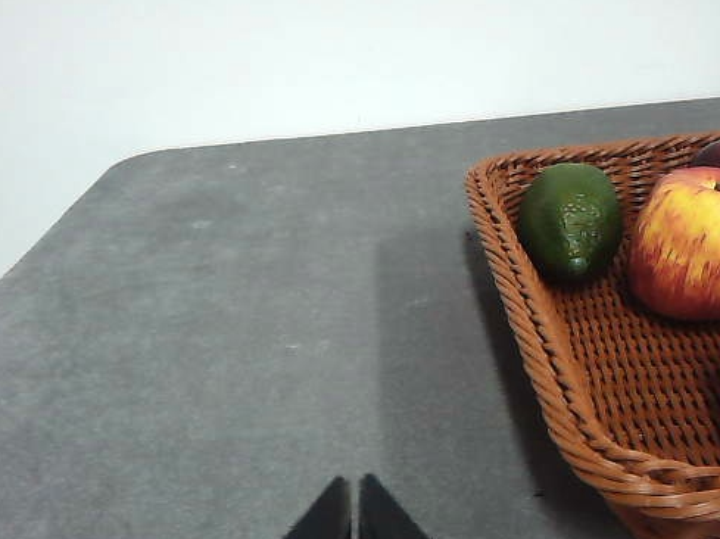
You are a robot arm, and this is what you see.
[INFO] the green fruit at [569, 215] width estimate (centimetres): 5.2
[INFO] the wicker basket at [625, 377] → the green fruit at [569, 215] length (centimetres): 9.3
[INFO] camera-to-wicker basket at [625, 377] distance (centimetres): 30.8
